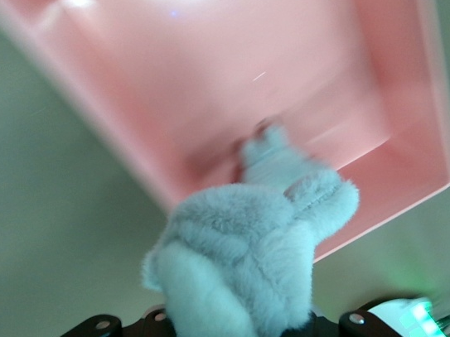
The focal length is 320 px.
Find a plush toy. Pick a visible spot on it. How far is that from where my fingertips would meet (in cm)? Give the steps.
Where the fingertips would meet: at (235, 287), depth: about 16.4 cm
Plush toy: at (232, 257), depth: about 11.5 cm
Ahead = object depth - fingertip depth = 11.5 - 16.4 = -4.9 cm
Right of the fingertips: about 0.2 cm
Down from the fingertips: about -2.9 cm
Distance = sqrt(ahead^2 + right^2 + down^2) = sqrt((-4.9)^2 + 0.2^2 + (-2.9)^2) = 5.7 cm
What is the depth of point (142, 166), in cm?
24.1
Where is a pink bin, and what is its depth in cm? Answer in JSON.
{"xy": [173, 60], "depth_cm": 29.4}
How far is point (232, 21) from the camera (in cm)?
28.9
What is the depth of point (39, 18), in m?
0.206
